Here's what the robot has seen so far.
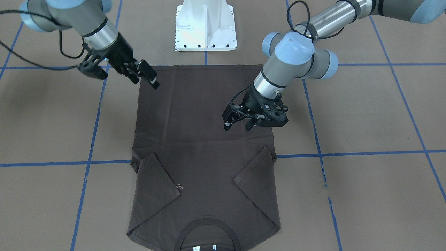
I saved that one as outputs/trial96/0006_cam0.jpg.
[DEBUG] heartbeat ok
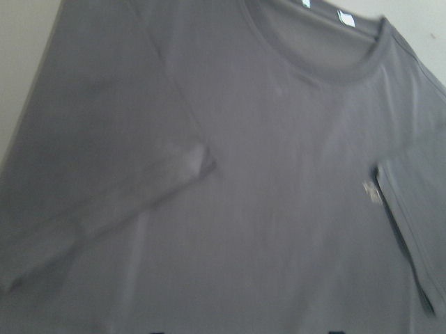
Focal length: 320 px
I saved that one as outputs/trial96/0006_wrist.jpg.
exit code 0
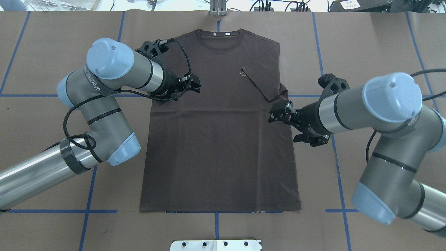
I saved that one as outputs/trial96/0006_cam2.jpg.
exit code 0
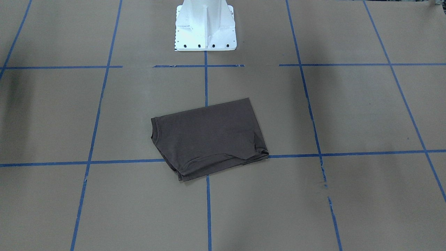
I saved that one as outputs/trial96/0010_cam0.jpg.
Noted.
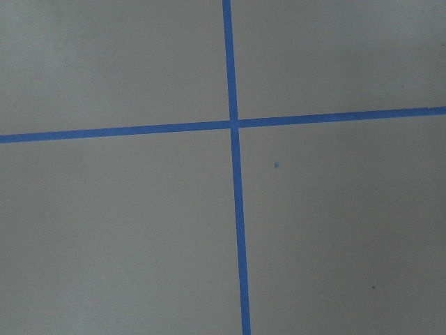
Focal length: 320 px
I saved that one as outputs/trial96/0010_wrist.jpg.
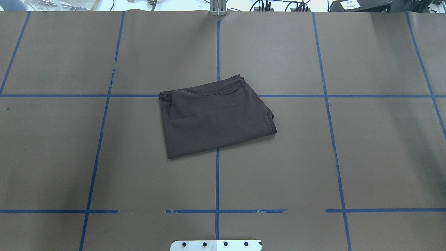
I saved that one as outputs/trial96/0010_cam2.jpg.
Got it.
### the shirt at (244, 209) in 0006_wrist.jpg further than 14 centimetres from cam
yep

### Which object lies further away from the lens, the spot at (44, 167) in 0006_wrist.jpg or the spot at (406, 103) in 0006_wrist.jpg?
spot at (406, 103) in 0006_wrist.jpg

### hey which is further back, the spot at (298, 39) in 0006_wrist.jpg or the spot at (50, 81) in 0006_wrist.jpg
spot at (298, 39) in 0006_wrist.jpg

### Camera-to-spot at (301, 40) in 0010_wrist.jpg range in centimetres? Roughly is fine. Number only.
40

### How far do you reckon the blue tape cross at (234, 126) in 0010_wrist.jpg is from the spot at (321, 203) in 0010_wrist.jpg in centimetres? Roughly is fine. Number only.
14

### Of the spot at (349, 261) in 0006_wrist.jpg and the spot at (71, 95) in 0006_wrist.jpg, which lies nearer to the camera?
spot at (71, 95) in 0006_wrist.jpg

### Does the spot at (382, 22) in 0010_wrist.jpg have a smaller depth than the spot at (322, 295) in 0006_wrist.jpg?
nope

